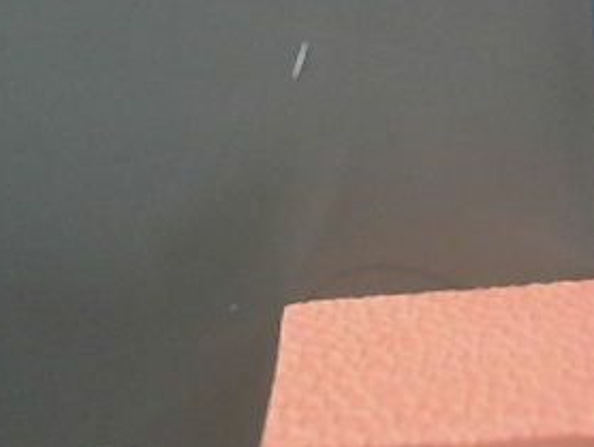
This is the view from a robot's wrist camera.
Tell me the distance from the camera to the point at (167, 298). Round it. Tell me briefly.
18 cm or so.

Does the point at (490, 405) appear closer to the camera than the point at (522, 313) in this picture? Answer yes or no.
yes

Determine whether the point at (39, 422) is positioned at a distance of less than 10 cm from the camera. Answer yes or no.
no

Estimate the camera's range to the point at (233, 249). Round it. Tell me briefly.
18 cm.

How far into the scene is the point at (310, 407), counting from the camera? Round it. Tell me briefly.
Estimated at 13 cm.

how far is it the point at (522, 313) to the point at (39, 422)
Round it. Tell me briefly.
approx 9 cm

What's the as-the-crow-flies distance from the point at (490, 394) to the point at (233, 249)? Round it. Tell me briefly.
6 cm

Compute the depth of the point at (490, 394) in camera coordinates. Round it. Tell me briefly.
13 cm, roughly.

